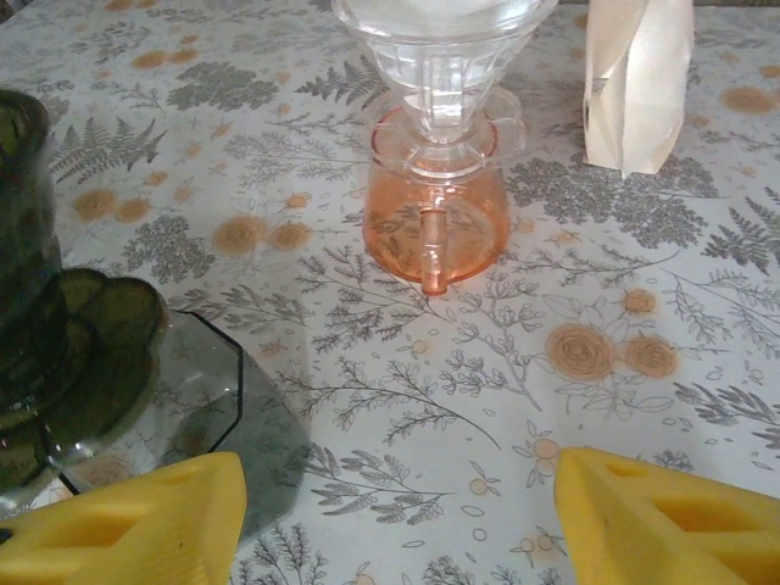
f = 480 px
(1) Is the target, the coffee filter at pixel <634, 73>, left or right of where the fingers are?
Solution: right
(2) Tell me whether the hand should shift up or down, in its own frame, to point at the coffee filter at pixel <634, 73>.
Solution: up
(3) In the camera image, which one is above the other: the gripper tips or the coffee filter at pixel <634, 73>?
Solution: the coffee filter at pixel <634, 73>
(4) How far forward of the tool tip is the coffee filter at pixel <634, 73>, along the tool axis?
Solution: 291 millimeters
